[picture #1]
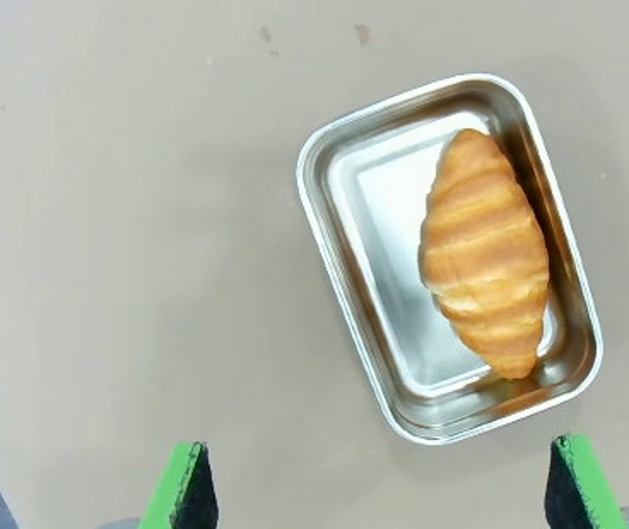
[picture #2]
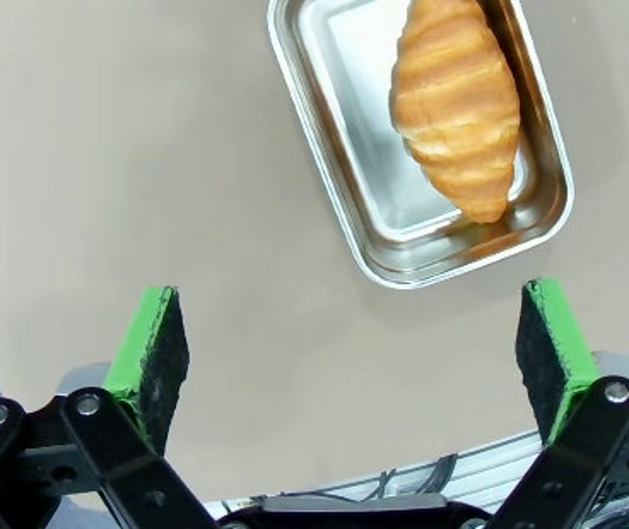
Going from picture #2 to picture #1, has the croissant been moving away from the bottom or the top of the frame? the top
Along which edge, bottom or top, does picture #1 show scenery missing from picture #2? top
